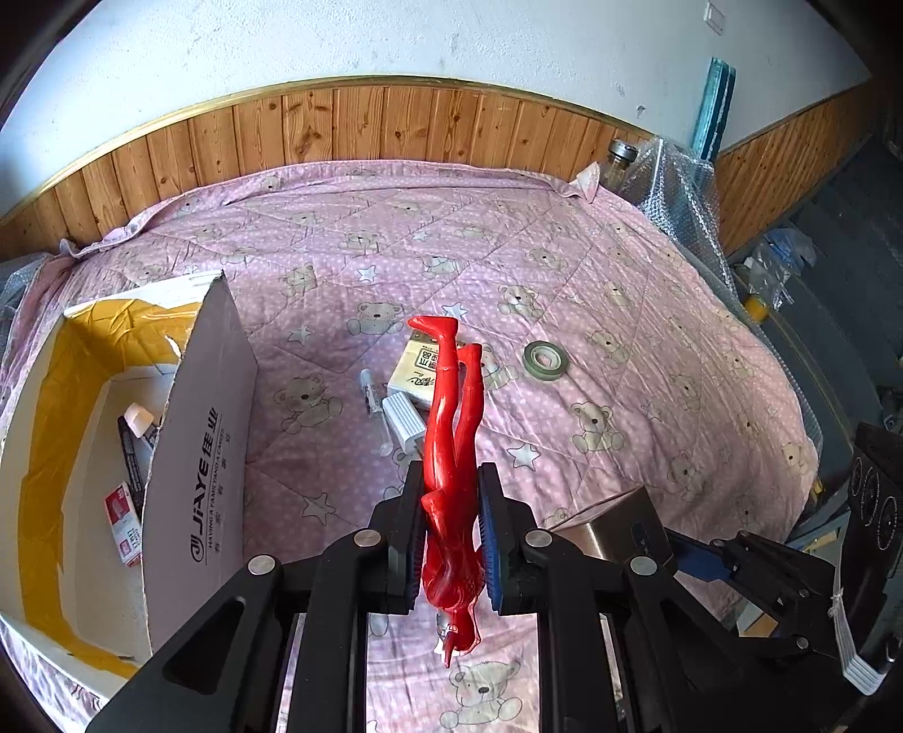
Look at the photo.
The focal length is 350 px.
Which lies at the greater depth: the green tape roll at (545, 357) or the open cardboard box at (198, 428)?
The green tape roll
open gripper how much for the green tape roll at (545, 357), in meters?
0.052 m
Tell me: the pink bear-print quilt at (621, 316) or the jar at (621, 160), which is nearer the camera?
The pink bear-print quilt
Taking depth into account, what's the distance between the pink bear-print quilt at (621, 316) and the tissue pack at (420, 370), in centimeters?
31.1 cm
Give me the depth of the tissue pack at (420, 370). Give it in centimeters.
30.9 cm
